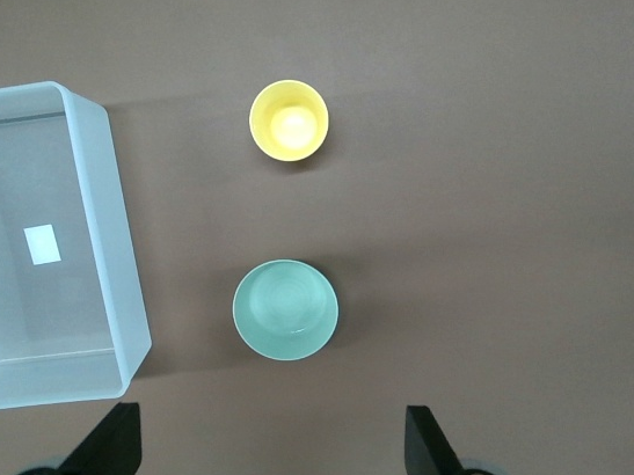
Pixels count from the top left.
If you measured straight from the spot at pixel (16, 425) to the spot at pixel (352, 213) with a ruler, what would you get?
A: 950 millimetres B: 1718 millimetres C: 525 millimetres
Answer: C
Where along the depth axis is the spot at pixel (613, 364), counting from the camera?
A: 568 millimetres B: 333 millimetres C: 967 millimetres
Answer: A
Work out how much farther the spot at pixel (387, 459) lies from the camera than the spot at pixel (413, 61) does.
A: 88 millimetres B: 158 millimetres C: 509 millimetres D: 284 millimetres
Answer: A
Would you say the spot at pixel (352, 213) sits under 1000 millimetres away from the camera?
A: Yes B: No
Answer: A
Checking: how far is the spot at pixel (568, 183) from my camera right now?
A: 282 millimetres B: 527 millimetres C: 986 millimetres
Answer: B
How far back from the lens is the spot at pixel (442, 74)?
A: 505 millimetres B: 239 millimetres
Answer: A
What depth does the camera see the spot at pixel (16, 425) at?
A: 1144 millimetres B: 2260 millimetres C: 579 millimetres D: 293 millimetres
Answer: C
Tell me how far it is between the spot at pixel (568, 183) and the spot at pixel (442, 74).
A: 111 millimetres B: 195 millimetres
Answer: B
